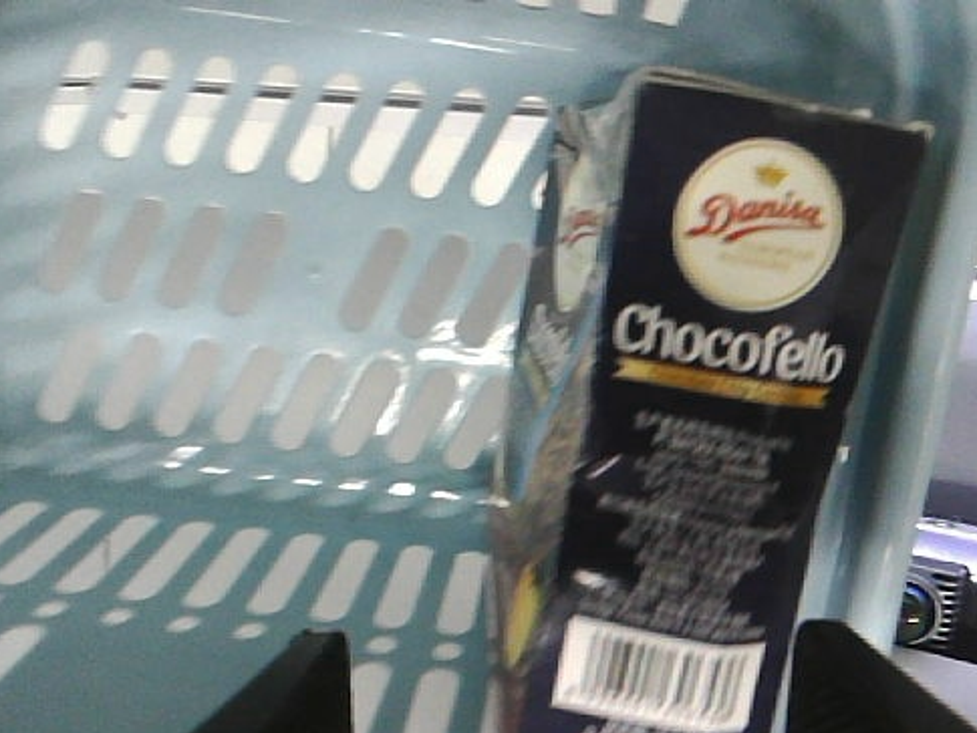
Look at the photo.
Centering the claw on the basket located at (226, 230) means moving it 0.095 m to the left and 0.026 m up.
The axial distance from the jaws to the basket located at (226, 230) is 0.191 m.
